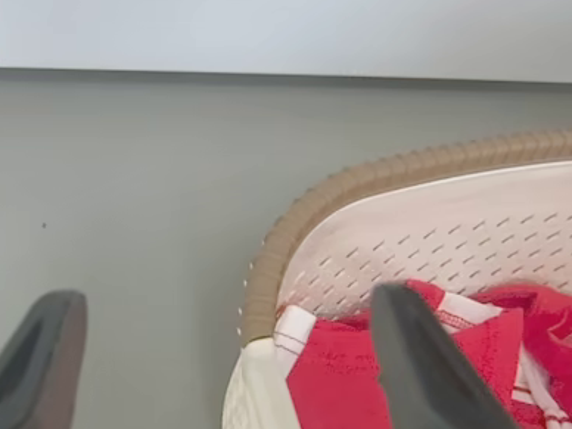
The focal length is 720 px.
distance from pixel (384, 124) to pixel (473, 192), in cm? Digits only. 16.1
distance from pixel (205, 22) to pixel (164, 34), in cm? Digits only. 2.2
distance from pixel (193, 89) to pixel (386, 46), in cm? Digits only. 11.2
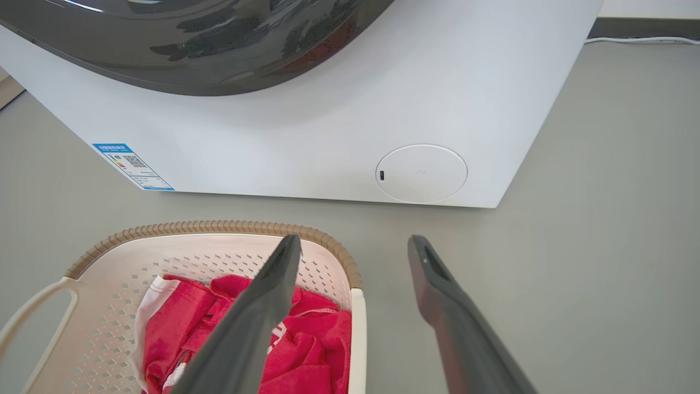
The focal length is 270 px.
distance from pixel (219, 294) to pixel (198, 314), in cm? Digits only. 2.8
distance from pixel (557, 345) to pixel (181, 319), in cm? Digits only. 38.3
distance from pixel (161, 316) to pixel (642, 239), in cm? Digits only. 54.1
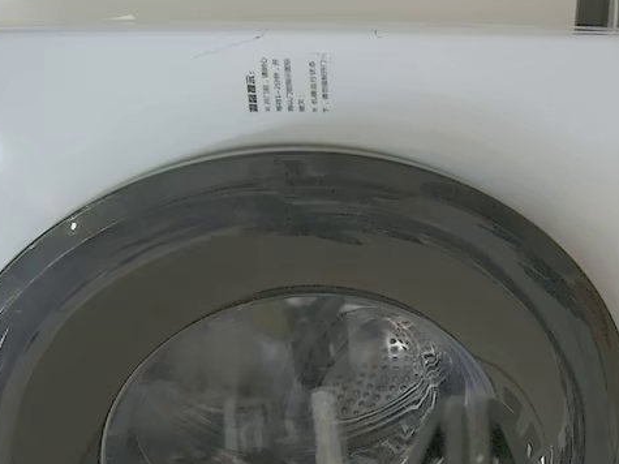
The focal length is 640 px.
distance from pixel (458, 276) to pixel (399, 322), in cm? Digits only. 7.4
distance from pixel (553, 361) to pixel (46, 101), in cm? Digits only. 33.6
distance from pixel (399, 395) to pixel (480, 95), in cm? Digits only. 23.3
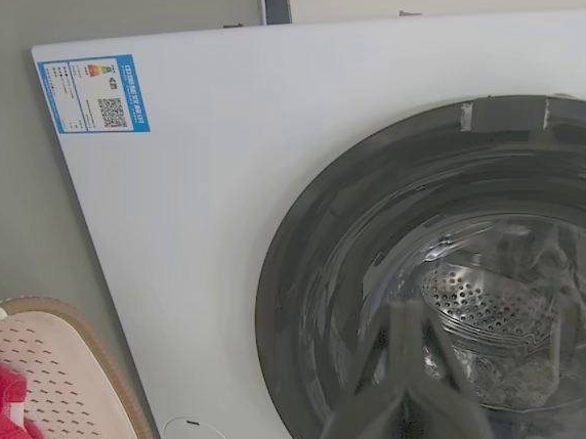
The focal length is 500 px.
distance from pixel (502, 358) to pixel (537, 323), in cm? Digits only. 5.6
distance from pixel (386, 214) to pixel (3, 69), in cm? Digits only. 38.2
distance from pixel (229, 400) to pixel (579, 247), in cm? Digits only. 42.0
